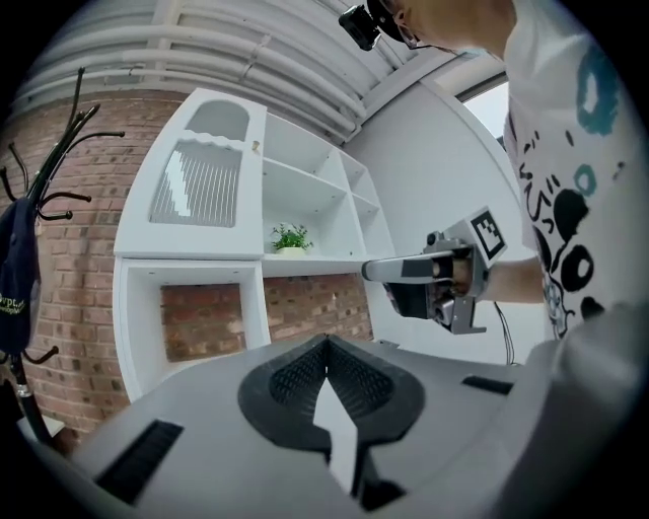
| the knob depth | 36 cm |
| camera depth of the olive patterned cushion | not in this picture |
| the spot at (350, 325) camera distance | 85 cm |
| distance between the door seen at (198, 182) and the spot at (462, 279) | 50 cm |
